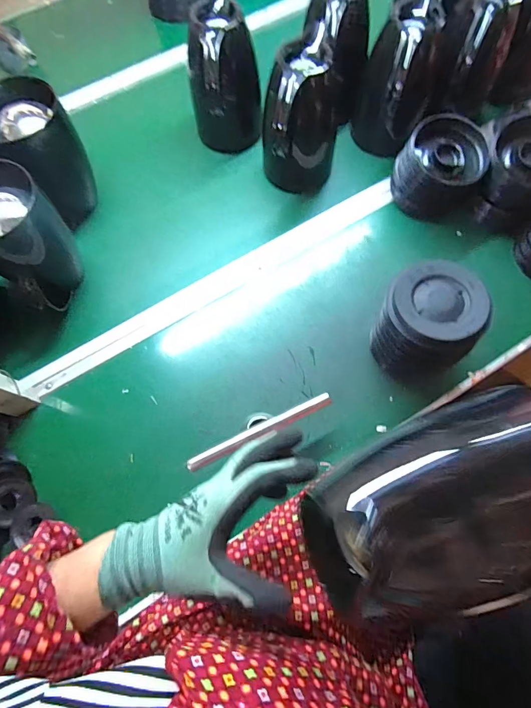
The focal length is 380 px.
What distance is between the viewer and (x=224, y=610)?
1.250 ft

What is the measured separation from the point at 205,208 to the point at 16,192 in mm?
314

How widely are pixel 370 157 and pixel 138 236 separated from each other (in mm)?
466

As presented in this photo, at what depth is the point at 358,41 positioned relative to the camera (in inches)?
24.69

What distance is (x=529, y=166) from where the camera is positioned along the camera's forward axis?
0.595 meters

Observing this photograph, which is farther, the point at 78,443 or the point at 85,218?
the point at 85,218

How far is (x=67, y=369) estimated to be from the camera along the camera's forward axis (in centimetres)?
59.0

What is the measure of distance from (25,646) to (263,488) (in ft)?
0.632

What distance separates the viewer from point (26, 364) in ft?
1.981

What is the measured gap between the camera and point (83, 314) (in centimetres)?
63.7

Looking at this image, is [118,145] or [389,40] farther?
[118,145]

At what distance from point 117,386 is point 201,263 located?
0.891 feet

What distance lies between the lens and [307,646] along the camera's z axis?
0.336 metres

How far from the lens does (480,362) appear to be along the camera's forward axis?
1.900 ft

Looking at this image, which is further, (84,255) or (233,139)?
(233,139)

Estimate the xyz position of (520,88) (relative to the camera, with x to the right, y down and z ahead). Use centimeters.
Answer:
(49.4, -51.4, 73.1)

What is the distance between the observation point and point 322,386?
0.570 meters

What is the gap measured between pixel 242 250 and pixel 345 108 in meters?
0.325

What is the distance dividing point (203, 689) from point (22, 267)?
0.529 metres

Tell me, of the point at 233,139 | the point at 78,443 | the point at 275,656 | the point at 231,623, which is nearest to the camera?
the point at 275,656

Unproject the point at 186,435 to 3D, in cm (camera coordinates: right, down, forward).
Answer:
(-11.5, 11.9, 55.2)

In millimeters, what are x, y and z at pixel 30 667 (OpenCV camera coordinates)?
(-161, 215, 259)

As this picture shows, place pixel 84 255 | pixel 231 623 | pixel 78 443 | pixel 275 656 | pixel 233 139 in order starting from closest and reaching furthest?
pixel 275 656 < pixel 231 623 < pixel 78 443 < pixel 84 255 < pixel 233 139
